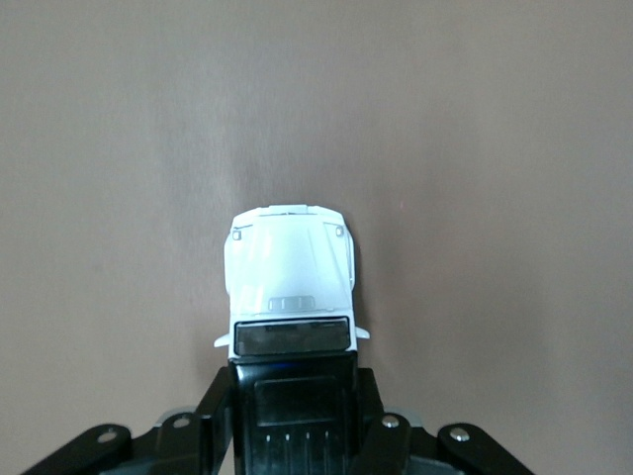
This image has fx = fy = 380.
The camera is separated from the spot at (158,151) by 17 cm.
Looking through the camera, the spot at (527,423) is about 18 cm away.
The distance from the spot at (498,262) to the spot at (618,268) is 6 cm.
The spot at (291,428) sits 13 cm from the camera.
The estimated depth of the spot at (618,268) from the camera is 17 cm.
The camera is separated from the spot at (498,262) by 17 cm.
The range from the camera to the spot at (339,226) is 16 cm.
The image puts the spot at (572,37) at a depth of 17 cm.
